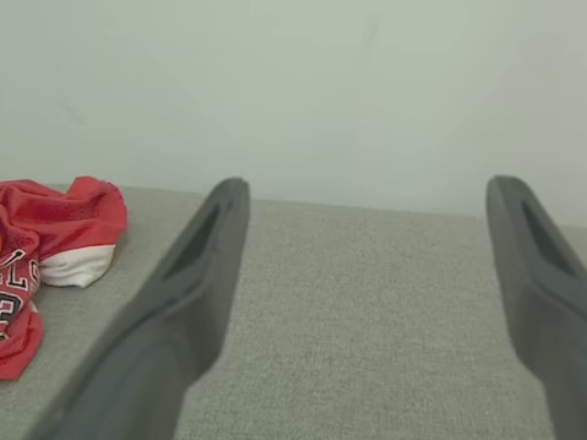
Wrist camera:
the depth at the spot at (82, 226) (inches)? 15.2 in
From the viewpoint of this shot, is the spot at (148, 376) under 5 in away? Yep
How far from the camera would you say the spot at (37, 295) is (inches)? 14.7 in
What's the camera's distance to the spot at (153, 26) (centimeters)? 61.3 cm
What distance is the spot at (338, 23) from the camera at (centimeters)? 58.9 cm
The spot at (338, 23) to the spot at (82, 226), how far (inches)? 13.3 in
